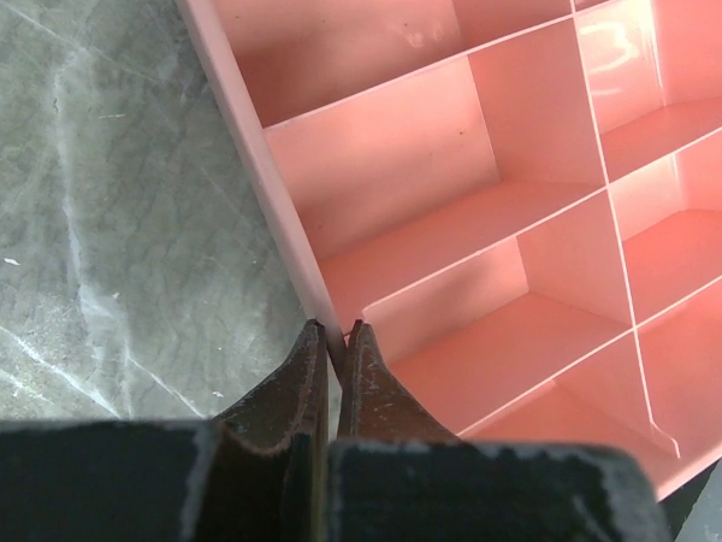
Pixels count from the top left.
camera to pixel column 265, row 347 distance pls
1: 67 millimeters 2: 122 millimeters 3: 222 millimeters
3
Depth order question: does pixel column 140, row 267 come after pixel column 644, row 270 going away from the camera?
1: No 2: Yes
1
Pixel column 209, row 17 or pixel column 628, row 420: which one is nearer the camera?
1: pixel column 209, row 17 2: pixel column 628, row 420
1
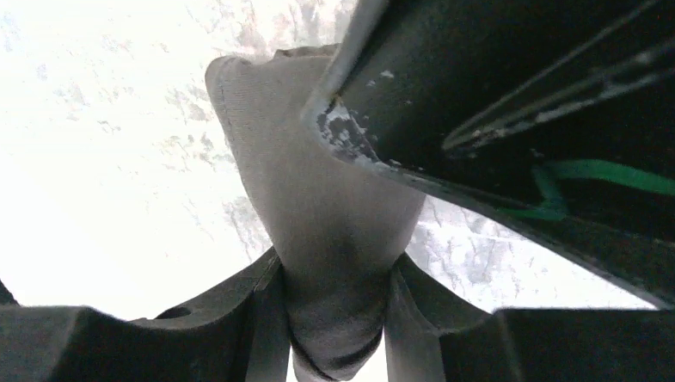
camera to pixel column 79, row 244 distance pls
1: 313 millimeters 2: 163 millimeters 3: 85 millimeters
2
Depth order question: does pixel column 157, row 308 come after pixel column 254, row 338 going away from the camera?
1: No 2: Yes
2
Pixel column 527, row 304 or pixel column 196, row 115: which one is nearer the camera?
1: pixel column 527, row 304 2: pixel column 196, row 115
2
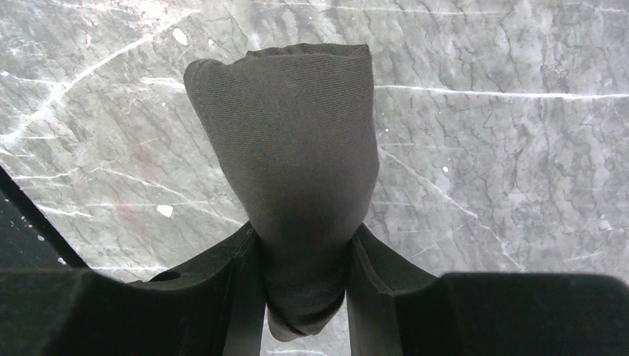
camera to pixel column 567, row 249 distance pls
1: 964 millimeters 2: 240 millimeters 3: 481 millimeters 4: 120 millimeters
2
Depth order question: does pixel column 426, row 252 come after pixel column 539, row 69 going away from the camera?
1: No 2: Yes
2
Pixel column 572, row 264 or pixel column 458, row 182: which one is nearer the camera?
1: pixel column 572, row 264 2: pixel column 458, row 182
2
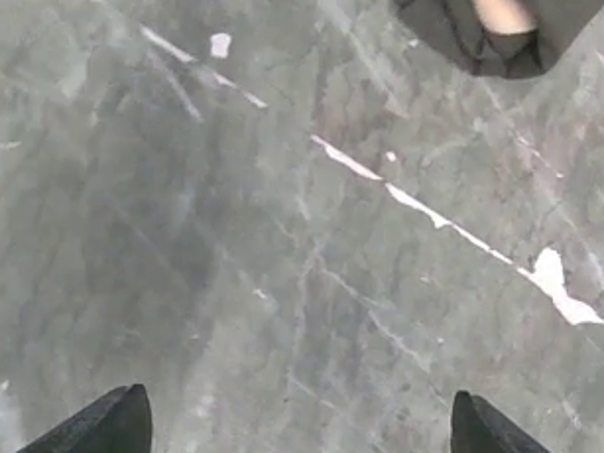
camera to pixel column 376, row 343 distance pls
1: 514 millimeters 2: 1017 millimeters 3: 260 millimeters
3
